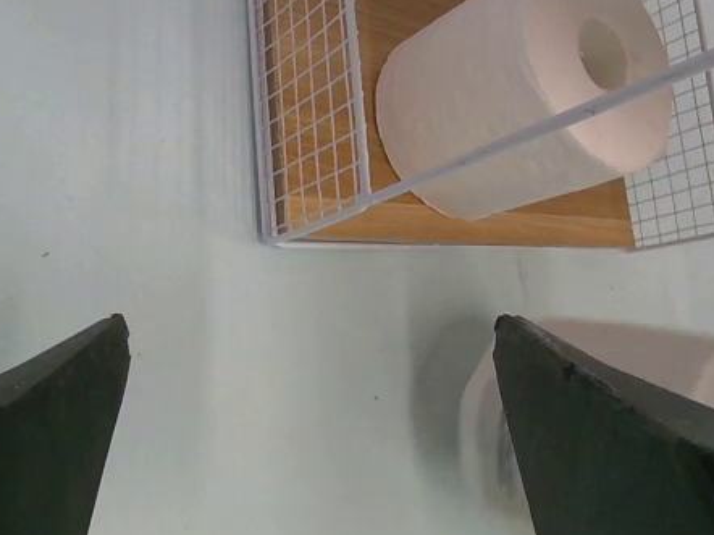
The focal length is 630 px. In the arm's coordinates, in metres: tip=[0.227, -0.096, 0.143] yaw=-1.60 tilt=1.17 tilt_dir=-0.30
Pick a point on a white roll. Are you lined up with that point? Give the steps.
White roll: at (556, 34)
Going straight down, the gripper lands at: (138, 353)
Offset right in the picture ≈ 0.138 m
Offset up in the picture ≈ 0.131 m
Picture right, in the arm's axes = (cos(yaw), sin(yaw)) = (cos(-1.60), sin(-1.60)) = (-0.029, -1.000)
Picture up, in the arm's axes = (-sin(yaw), cos(yaw)) = (1.000, -0.029)
Move = offset right · picture right + offset up · picture up = 0.138 · (-0.029, -1.000) + 0.131 · (1.000, -0.029) = (0.127, -0.142) m
Target = tip + move = (0.227, -0.096) + (0.127, -0.142) = (0.354, -0.238) m
Distance to move = √(0.127² + (-0.142)²) = 0.191 m
Lined up (within 0.02 m)? 0.191 ≥ 0.02, so no
